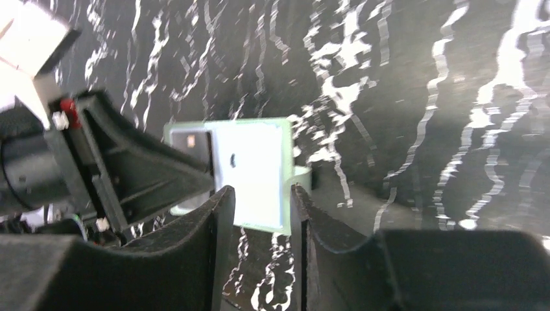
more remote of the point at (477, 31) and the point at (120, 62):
the point at (120, 62)
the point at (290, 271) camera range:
10 inches
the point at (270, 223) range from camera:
10 inches
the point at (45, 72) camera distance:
7 inches
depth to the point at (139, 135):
9 inches
